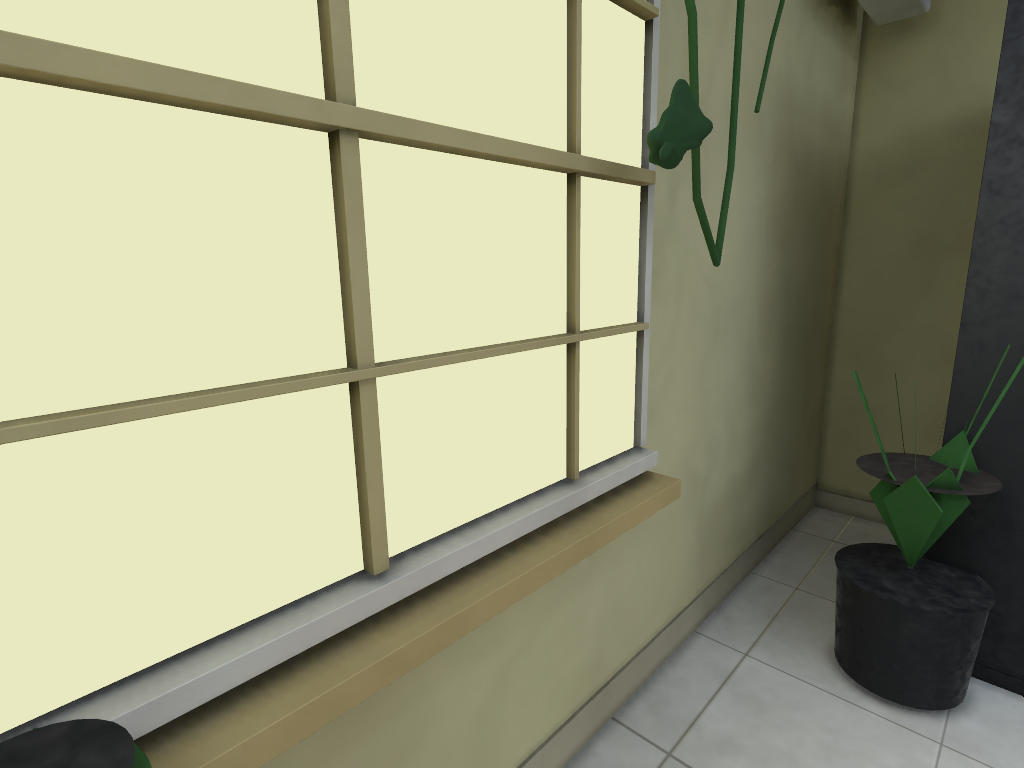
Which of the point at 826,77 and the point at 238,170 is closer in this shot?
the point at 238,170

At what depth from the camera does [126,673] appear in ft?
2.176

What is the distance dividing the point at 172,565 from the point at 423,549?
1.305 feet

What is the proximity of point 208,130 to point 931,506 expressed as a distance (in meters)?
1.897

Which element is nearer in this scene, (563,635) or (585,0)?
(585,0)

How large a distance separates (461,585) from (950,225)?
2815mm

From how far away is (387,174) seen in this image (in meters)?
0.831

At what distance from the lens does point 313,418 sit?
795 millimetres

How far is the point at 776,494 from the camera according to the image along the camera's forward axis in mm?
2607

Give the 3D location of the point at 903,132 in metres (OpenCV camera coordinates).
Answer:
(1.835, -1.179, 2.582)

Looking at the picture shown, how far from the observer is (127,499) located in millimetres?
641

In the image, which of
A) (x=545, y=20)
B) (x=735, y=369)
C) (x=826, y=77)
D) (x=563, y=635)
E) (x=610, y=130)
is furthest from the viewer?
(x=826, y=77)

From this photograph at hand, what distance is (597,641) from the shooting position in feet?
5.181

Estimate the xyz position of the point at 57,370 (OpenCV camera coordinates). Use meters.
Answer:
(-0.478, -0.014, 0.580)

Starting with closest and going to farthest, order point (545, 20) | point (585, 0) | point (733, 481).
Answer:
point (545, 20), point (585, 0), point (733, 481)

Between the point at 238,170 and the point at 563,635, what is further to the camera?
the point at 563,635

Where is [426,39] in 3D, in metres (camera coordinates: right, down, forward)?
(-0.132, -0.531, 0.849)

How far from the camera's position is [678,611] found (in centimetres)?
196.2

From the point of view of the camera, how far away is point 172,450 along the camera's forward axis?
66.8cm

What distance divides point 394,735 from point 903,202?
3.033m

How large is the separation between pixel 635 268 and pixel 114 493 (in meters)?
1.130

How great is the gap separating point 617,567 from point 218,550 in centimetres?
116.7

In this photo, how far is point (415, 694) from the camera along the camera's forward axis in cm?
109.2
